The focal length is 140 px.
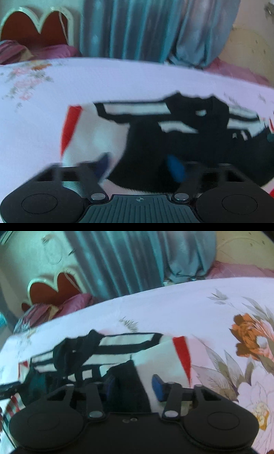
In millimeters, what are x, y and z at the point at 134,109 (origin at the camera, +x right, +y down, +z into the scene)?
(-4, -3, 226)

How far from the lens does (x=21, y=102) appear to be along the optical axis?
0.205 metres

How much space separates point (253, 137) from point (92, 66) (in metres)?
0.393

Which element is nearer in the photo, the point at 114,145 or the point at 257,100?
the point at 114,145

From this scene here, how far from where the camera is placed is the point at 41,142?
0.531 feet

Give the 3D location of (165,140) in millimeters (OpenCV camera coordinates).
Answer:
(39, 39, 189)

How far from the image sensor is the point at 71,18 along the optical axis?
1026mm

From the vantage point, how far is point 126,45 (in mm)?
1247

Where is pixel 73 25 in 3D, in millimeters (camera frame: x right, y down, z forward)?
(-598, -827, 1075)

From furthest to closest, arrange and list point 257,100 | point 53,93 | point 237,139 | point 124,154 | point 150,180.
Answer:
point 257,100
point 53,93
point 237,139
point 124,154
point 150,180

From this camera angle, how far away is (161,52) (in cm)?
132.1

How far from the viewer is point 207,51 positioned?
4.027 feet

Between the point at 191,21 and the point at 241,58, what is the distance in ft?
2.905

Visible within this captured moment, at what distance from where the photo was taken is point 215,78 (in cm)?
38.5

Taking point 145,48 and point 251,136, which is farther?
point 145,48

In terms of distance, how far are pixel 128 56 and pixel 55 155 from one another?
1314 millimetres

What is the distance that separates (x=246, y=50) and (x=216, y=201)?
2024 millimetres

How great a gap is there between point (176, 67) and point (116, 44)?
103.3cm

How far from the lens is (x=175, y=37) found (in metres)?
1.179

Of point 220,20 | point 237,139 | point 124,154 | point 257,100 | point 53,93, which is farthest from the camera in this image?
point 220,20

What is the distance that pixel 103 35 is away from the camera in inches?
45.96

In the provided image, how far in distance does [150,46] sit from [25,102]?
4.170 feet

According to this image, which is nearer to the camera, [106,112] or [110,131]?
[110,131]
